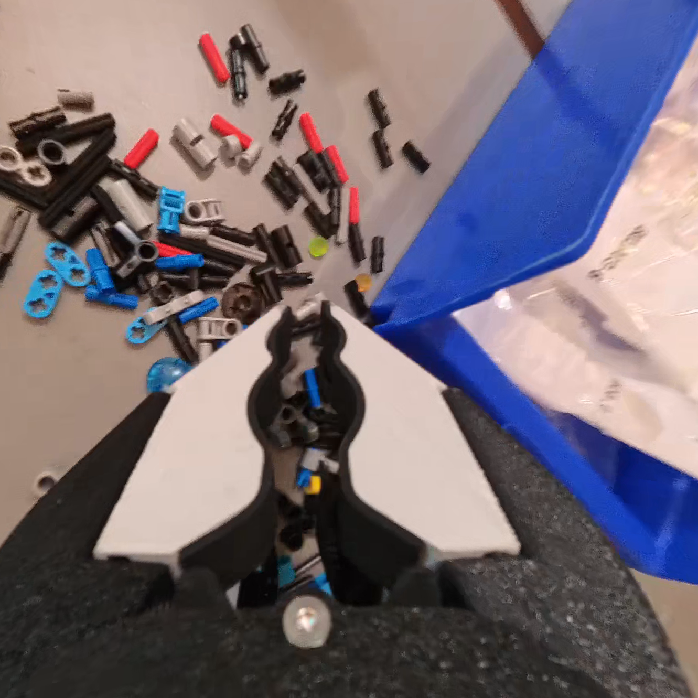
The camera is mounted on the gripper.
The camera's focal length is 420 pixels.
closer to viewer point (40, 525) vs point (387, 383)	point (40, 525)
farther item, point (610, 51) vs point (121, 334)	point (610, 51)
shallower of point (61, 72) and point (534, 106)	point (61, 72)
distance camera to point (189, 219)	14.5 cm
